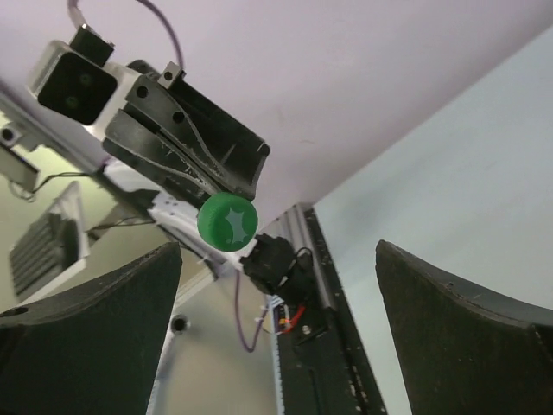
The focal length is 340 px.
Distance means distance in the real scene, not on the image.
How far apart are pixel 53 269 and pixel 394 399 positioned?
2.378 ft

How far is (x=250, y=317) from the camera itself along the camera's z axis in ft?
2.33

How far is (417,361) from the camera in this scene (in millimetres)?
104

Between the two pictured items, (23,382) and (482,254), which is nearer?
(23,382)

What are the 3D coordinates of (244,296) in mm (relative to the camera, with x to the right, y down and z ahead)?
(-81, 200, 774)

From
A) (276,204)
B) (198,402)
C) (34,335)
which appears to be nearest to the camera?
(34,335)

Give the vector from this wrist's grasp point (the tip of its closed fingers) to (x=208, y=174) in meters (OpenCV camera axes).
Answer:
(-0.039, -0.037, 0.043)

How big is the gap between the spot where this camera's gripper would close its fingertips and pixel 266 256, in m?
0.41

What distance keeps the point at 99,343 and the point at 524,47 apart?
2.978ft

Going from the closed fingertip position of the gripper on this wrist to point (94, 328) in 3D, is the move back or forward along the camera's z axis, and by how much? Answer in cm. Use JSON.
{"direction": "back", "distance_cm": 6.9}

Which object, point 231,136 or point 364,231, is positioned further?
point 364,231

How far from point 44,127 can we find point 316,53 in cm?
60.6

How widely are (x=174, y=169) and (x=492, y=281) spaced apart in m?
0.41

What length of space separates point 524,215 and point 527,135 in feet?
0.56

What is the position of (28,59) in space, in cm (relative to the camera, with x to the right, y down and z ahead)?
(-50.7, -30.2, 67.1)

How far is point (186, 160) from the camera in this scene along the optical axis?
20.7 cm

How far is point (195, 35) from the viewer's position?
68.0 cm

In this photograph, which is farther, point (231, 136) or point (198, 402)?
point (198, 402)

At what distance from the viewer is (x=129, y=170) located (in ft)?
1.62

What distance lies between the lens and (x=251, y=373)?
597 mm

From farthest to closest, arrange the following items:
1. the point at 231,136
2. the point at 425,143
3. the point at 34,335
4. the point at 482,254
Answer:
the point at 425,143 → the point at 482,254 → the point at 231,136 → the point at 34,335

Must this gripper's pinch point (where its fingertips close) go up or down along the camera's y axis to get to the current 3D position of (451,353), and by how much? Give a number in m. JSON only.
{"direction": "down", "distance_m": 0.019}

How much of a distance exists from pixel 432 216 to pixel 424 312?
20.11 inches

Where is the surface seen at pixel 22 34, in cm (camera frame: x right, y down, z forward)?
(-50.3, -34.1, 65.1)

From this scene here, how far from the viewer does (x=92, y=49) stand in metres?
0.23

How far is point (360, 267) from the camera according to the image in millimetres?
597

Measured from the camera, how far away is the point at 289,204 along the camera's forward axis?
0.90m
